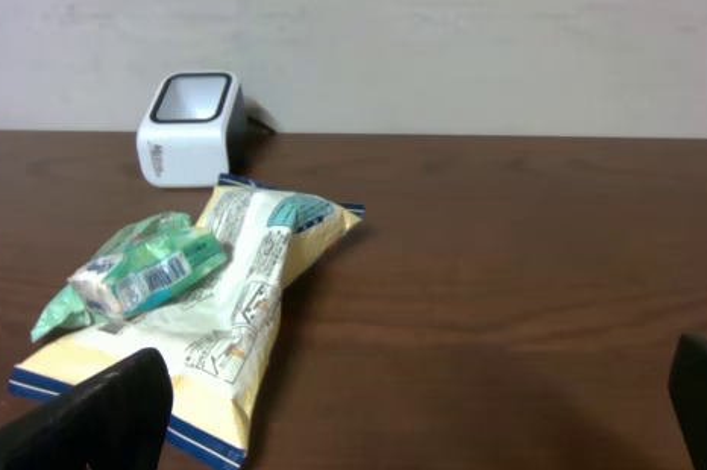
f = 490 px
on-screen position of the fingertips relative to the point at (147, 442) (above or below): above
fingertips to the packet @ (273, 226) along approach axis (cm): 22
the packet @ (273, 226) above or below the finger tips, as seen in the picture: above
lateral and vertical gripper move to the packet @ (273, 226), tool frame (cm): left by 9, down by 8
